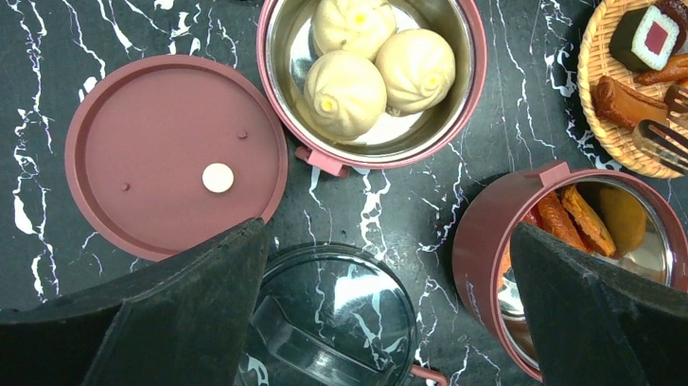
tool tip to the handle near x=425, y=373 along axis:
9 millimeters
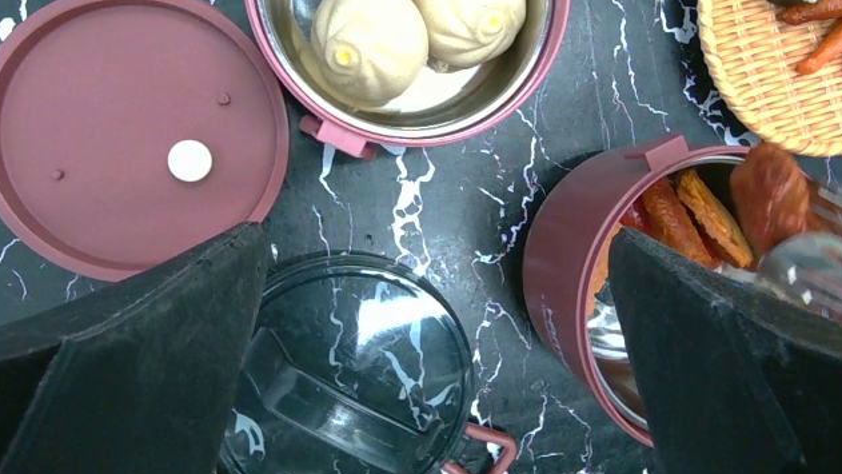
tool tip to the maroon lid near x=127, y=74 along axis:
136 millimeters
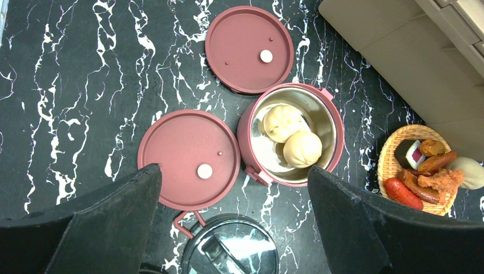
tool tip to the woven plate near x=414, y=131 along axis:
215 millimeters
